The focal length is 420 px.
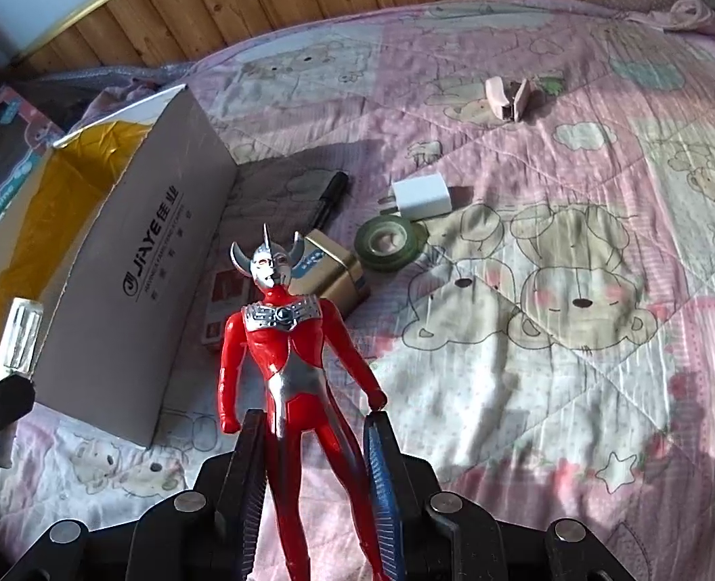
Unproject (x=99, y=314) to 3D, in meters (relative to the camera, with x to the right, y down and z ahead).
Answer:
(-0.172, 0.014, 0.241)

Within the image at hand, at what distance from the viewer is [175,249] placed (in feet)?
1.070

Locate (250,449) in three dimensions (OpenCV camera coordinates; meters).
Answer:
(-0.026, 0.039, 0.095)

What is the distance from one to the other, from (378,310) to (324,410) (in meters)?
0.187

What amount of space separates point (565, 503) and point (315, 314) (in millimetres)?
191

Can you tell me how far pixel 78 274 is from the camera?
8.90 inches

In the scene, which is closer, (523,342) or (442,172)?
(523,342)

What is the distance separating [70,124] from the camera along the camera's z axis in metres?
0.662

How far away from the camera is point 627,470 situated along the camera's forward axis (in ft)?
0.637

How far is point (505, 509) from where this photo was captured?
204 mm

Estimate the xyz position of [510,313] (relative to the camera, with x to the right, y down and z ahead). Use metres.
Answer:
(0.104, 0.014, 0.269)

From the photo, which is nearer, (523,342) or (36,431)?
(523,342)

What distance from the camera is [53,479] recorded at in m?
0.277

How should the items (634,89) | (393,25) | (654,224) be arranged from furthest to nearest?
(393,25)
(634,89)
(654,224)

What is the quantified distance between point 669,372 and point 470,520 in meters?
0.236

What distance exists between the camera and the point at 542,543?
0.225 feet

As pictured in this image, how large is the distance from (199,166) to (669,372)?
41.7cm

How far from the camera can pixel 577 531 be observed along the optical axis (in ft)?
0.216

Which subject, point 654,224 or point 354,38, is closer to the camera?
point 654,224

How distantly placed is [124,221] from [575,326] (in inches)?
12.78

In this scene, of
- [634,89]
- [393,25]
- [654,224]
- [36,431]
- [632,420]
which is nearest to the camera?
[632,420]

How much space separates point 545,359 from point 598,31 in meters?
0.517

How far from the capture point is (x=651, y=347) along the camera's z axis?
22.7 cm
